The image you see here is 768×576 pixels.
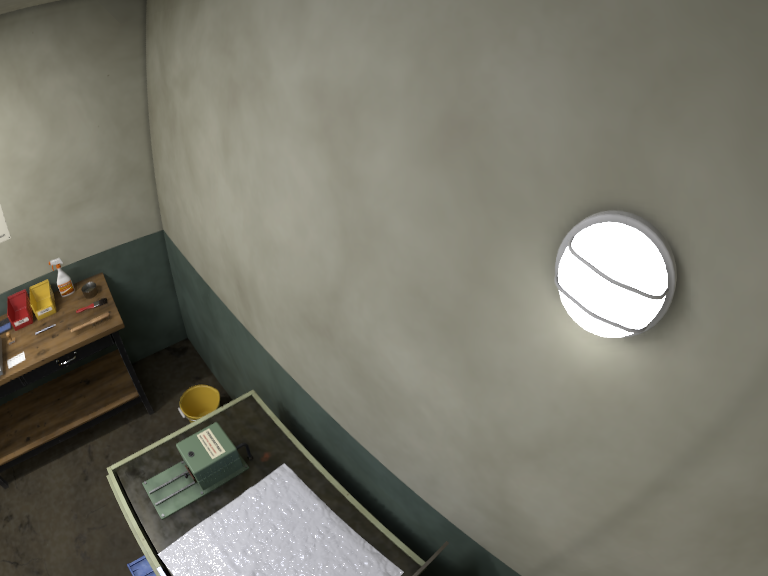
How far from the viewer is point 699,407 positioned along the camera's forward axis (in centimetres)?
48.3

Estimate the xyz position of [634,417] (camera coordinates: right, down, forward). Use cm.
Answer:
(45.6, 23.6, 58.3)

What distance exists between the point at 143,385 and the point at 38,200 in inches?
62.78

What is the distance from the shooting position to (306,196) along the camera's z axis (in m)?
1.050

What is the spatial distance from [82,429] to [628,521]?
9.631ft

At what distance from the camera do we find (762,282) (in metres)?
0.364

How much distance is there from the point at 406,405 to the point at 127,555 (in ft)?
6.694

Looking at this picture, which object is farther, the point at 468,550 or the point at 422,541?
the point at 422,541

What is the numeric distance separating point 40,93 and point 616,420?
9.208ft

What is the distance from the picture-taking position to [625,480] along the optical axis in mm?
628

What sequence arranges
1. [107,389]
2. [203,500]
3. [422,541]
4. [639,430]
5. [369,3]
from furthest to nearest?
[107,389]
[422,541]
[203,500]
[369,3]
[639,430]

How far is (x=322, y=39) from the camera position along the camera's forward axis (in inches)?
30.95

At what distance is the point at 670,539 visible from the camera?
0.568 m

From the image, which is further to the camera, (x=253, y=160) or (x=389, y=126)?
(x=253, y=160)

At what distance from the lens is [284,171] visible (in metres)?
1.086

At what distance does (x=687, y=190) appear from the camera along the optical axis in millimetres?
415

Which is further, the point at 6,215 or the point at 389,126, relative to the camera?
the point at 6,215

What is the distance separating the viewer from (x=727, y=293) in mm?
411

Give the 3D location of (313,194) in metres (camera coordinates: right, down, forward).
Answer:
(-0.190, -0.253, 1.024)

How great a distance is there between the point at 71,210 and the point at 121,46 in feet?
3.445

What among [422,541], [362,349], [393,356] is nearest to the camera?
[393,356]

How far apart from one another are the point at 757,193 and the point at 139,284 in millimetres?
3160

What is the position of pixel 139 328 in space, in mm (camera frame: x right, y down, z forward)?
(-1927, 319, 2655)
